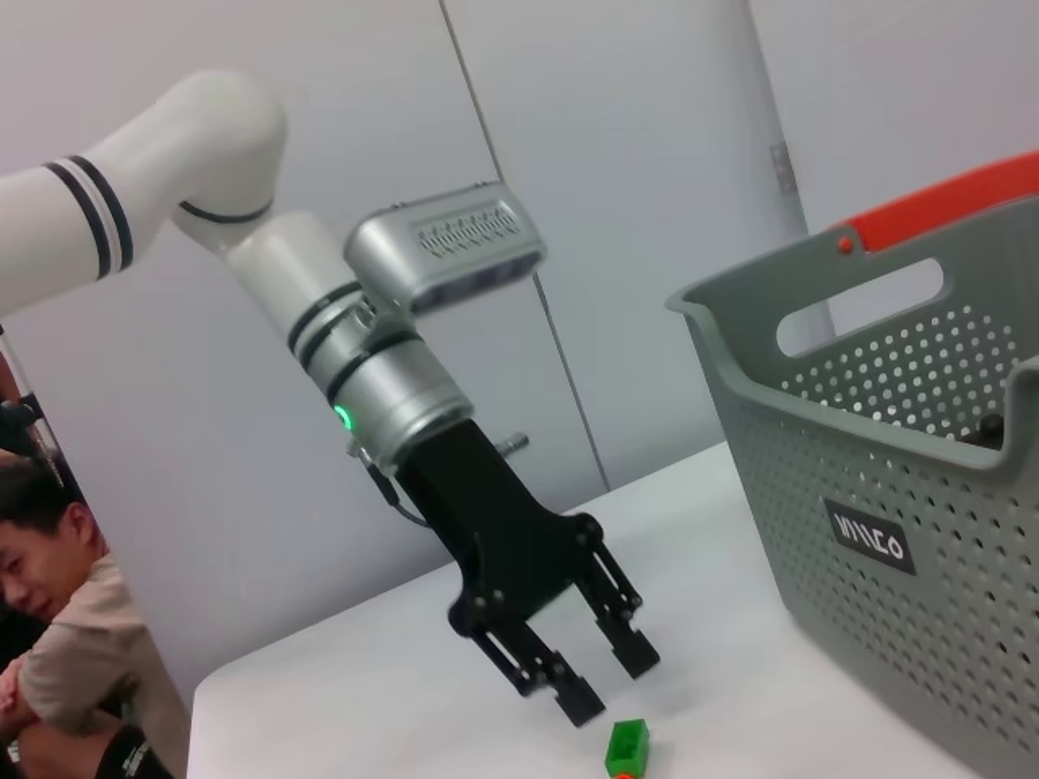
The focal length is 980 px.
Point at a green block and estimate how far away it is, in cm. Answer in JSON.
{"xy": [629, 745], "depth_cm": 47.9}
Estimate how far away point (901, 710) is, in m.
0.441
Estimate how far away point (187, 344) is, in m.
0.782
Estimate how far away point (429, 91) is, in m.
0.801
